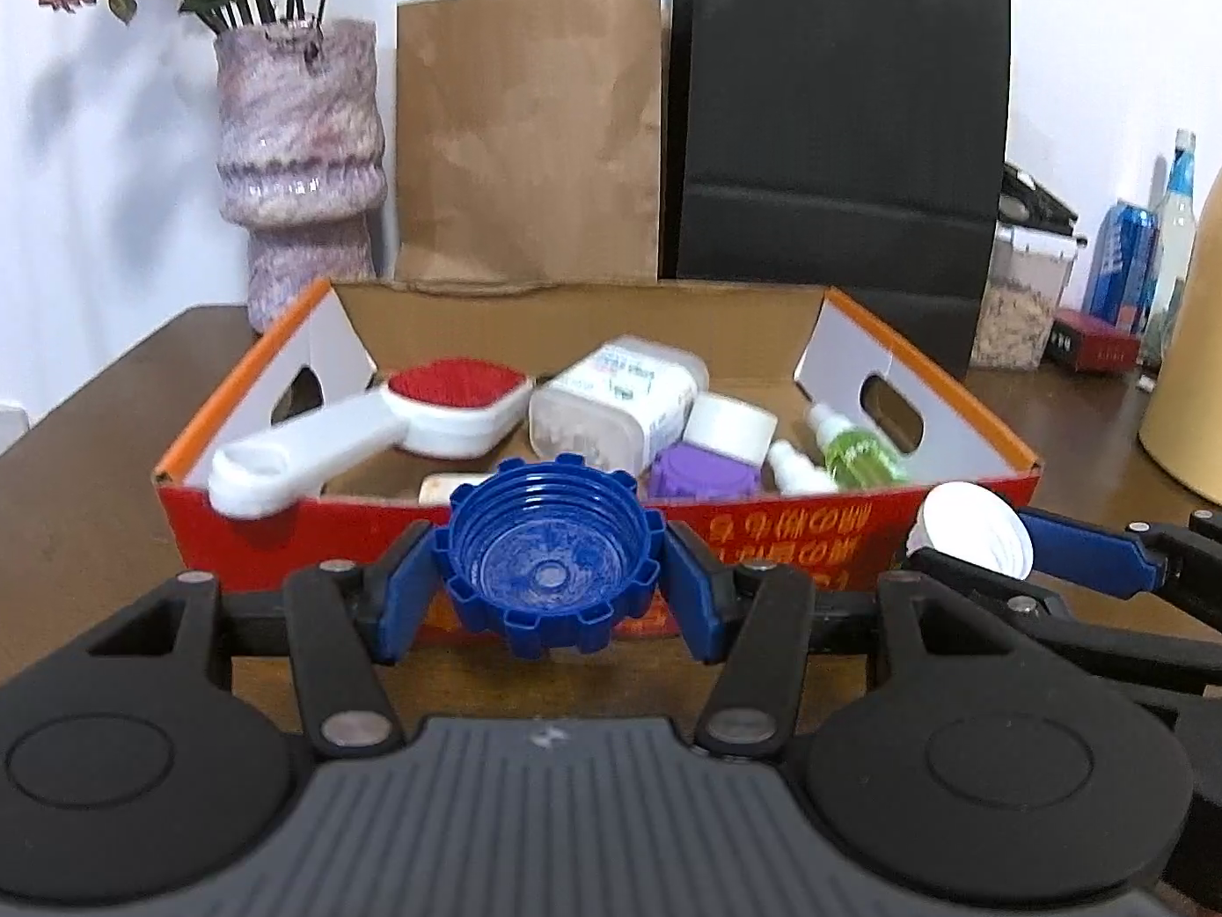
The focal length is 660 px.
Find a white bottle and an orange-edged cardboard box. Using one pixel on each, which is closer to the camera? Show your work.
White bottle: pixel (621, 405), depth ≈ 30.9 cm
Orange-edged cardboard box: pixel (777, 349), depth ≈ 42.1 cm
Comparison: 30.9 < 42.1
Closer: white bottle
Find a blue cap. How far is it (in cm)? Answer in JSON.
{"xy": [547, 552], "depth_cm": 14.9}
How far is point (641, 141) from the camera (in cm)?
44.9
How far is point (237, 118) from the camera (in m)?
0.398
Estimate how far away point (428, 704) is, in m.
0.197
